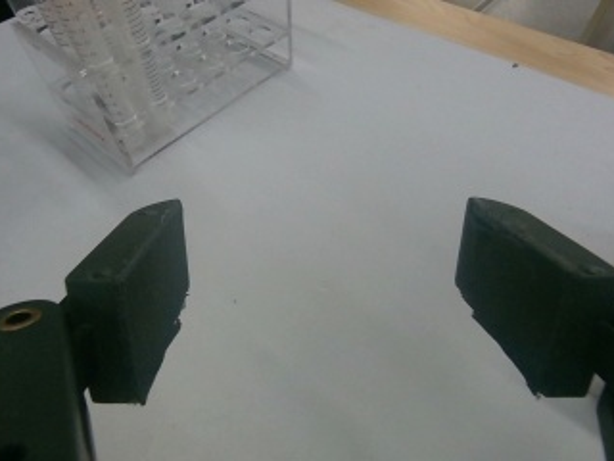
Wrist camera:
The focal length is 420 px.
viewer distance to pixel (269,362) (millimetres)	193
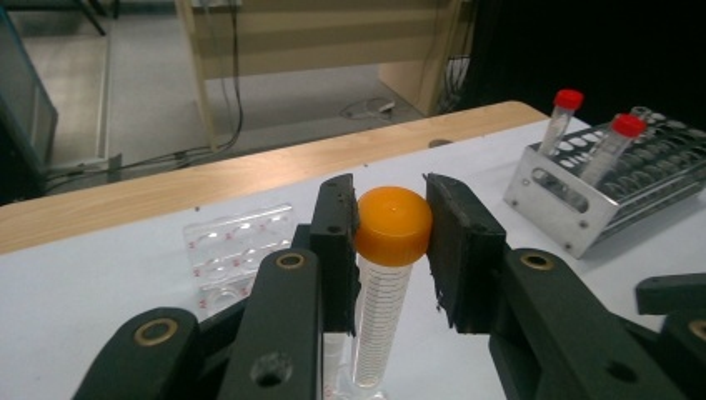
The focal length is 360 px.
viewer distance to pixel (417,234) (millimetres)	97
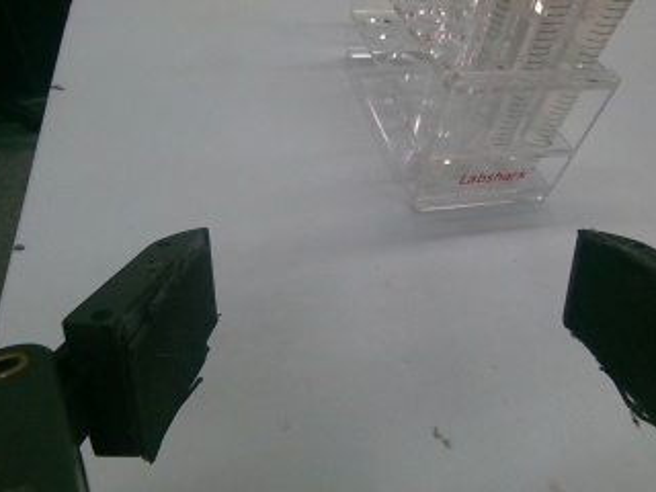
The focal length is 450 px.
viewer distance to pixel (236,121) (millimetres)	262
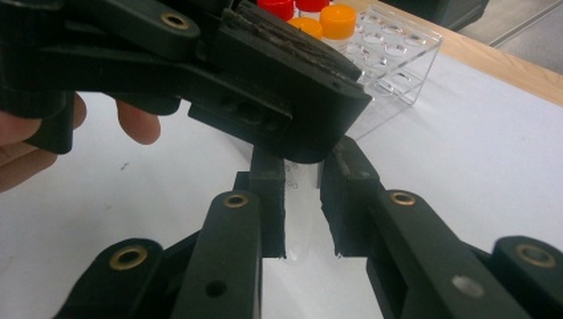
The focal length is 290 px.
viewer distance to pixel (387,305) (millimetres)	79
